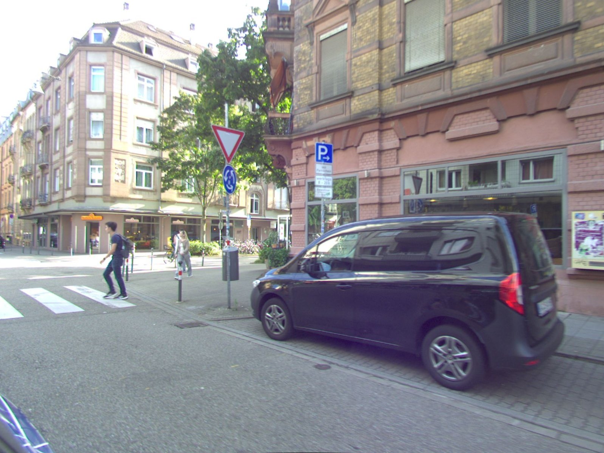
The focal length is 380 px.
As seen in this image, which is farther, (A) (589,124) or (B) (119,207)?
(B) (119,207)

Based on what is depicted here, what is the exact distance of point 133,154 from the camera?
30313mm

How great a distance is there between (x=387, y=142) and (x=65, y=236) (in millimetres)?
31262

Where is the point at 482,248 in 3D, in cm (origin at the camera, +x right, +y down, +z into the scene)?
(180, 21, 372)

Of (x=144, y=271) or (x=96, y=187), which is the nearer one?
(x=144, y=271)

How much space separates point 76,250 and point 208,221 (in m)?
10.6

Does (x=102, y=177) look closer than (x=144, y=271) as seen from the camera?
No

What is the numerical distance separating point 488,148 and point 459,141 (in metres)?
0.68

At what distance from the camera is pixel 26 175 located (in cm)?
4127

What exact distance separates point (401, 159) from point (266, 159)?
46.3 ft

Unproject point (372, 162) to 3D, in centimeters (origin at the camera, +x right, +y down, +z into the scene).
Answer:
(189, -166, 1004)

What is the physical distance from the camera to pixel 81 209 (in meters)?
27.7

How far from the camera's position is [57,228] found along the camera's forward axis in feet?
110

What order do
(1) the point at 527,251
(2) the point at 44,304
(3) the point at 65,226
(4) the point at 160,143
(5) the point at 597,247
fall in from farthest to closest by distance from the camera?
1. (3) the point at 65,226
2. (4) the point at 160,143
3. (2) the point at 44,304
4. (5) the point at 597,247
5. (1) the point at 527,251

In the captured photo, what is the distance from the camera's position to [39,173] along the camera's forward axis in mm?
38600

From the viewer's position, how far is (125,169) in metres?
29.8

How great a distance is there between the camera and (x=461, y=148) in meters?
8.58

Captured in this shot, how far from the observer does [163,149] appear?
26205 millimetres

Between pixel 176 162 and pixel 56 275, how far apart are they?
1499 cm

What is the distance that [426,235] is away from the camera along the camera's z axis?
4.16 meters

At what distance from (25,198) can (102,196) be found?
22.0 m

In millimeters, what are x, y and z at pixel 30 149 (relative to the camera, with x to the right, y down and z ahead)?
(-29624, -8140, 41651)

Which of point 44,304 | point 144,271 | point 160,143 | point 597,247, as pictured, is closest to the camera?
point 597,247
